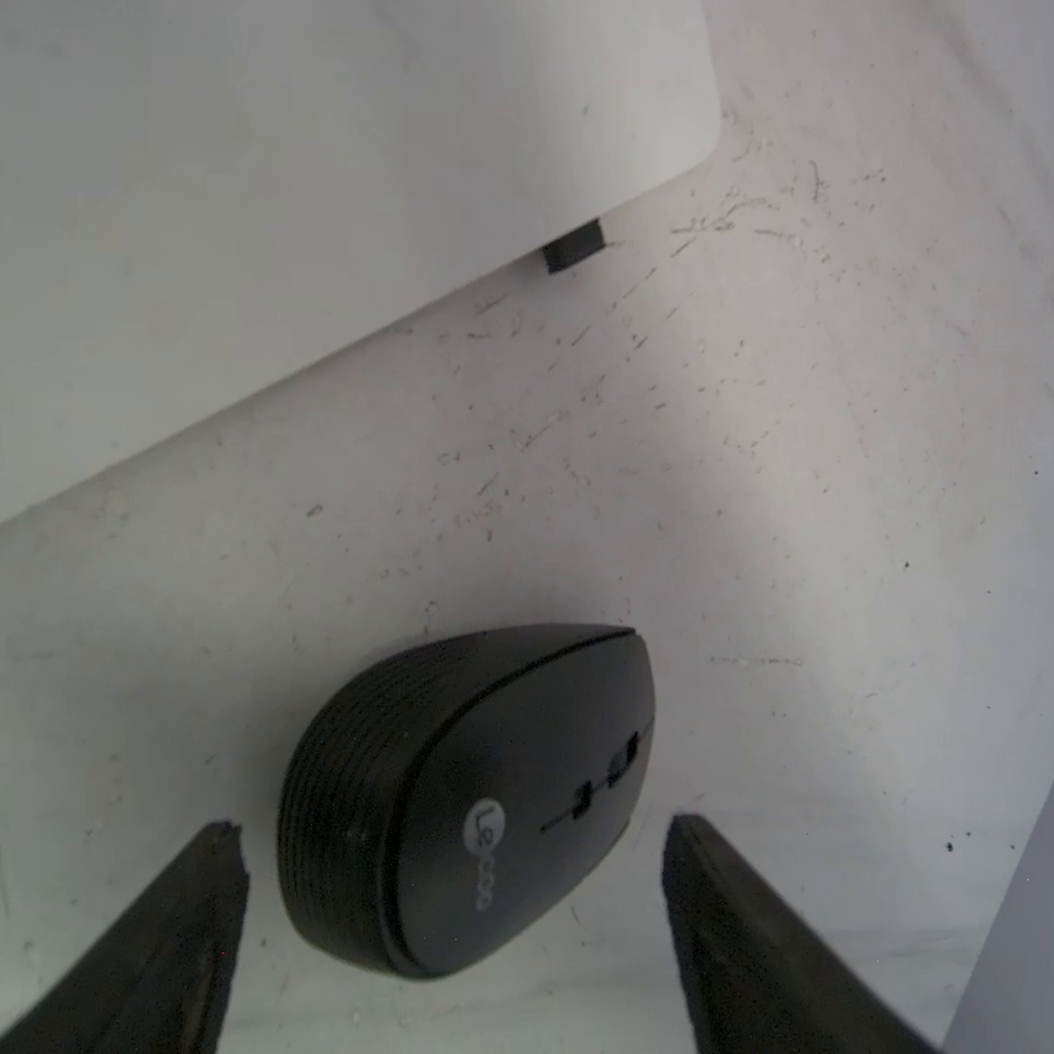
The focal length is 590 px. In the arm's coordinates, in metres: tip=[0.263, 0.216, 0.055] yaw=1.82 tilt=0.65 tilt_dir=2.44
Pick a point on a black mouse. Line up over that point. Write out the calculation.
Black mouse: pixel (466, 801)
Where the gripper would land: (432, 828)
Error right in the image ≈ 0.008 m
Error up in the image ≈ 0.002 m
Image right, in the arm's axes = (cos(yaw), sin(yaw)) = (cos(1.82), sin(1.82)) = (-0.247, 0.969)
Image up, in the arm's axes = (-sin(yaw), cos(yaw)) = (-0.969, -0.247)
Move = error right × image right + error up × image up = 0.008 × (-0.247, 0.969) + 0.002 × (-0.969, -0.247) = (-0.004, 0.007) m
New position = tip + move = (0.263, 0.216) + (-0.004, 0.007) = (0.259, 0.223) m
Distance to move = √((-0.004)² + 0.007²) = 0.008 m
Lined up before the move (within 0.02 m)? 0.008 < 0.02, so yes
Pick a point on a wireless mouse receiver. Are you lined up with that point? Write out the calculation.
Wireless mouse receiver: pixel (572, 248)
Where the gripper would land: (432, 828)
Error right in the image ≈ 0.044 m
Error up in the image ≈ 0.101 m
Image right, in the arm's axes = (cos(yaw), sin(yaw)) = (cos(1.82), sin(1.82)) = (-0.247, 0.969)
Image up, in the arm's axes = (-sin(yaw), cos(yaw)) = (-0.969, -0.247)
Move = error right × image right + error up × image up = 0.044 × (-0.247, 0.969) + 0.101 × (-0.969, -0.247) = (-0.109, 0.018) m
New position = tip + move = (0.263, 0.216) + (-0.109, 0.018) = (0.154, 0.234) m
Distance to move = √((-0.109)² + 0.018²) = 0.110 m
Lined up (within 0.02 m)? 0.110 ≥ 0.02, so no
